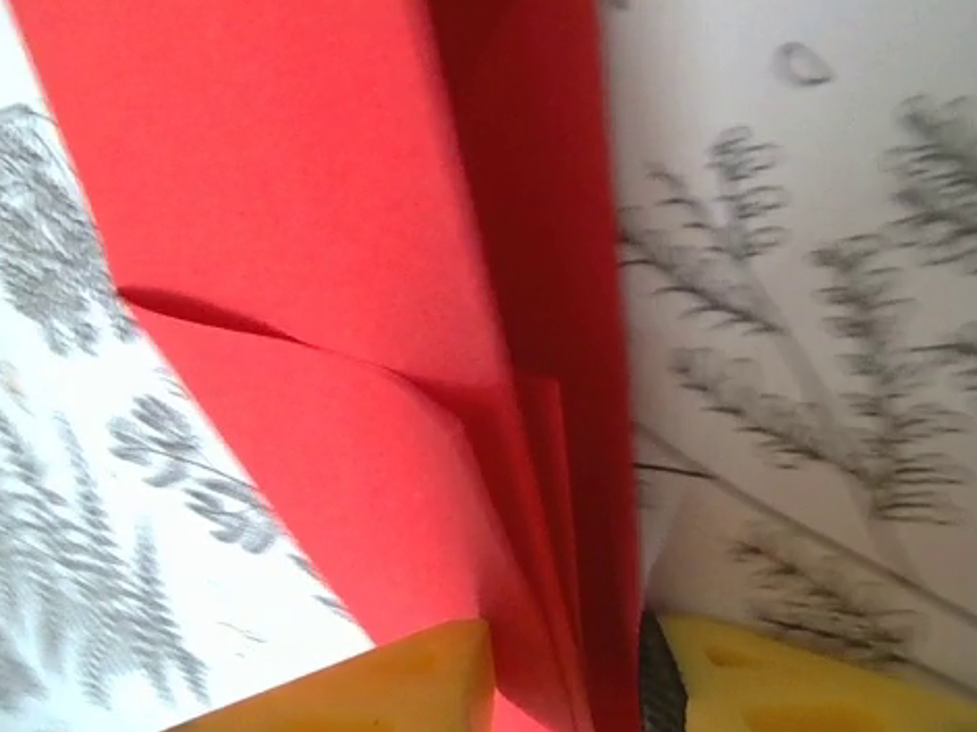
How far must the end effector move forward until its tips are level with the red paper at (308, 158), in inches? 1.0
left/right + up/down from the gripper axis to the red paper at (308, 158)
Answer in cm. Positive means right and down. [-3.0, -5.1]
